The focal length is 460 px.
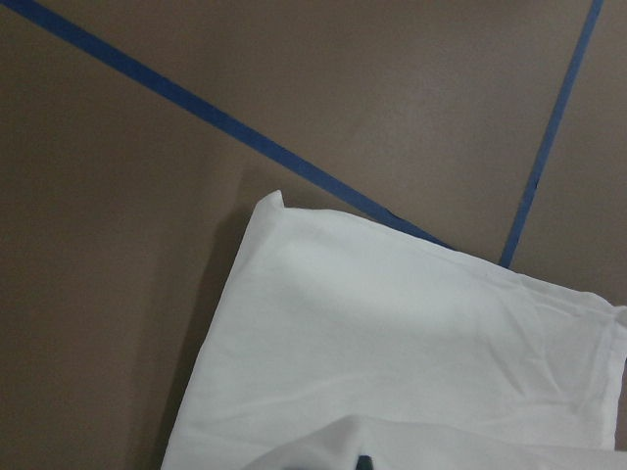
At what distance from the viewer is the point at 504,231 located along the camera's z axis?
329 mm

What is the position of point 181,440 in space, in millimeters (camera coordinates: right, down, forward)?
(-72, 111, 248)

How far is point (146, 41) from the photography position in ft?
0.81

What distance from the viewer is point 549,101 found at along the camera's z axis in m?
0.34

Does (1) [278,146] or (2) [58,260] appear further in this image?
(1) [278,146]

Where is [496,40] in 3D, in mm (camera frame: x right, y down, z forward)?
(132, -143, 329)

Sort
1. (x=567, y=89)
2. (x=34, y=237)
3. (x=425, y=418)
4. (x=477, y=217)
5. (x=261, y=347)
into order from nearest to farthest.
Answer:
(x=34, y=237), (x=261, y=347), (x=425, y=418), (x=477, y=217), (x=567, y=89)

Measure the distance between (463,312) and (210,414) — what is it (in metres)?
0.18

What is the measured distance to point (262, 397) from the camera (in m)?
0.26

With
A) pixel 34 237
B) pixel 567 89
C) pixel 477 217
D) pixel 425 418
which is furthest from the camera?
pixel 567 89

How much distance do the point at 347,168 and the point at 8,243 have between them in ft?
0.62

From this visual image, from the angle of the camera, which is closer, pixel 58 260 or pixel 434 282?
pixel 58 260

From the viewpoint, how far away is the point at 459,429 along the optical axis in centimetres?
30.9

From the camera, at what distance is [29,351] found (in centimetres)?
22.8

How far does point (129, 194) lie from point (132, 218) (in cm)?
1.3

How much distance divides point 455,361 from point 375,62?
207mm

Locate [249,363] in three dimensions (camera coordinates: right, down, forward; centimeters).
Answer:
(-3.7, 7.2, 26.0)

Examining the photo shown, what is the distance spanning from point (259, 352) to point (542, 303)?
0.21 m

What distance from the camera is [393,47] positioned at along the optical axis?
30.0 centimetres

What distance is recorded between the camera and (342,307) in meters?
0.28

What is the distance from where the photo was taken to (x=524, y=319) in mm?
329

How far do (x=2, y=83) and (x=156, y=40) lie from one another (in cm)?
7.9
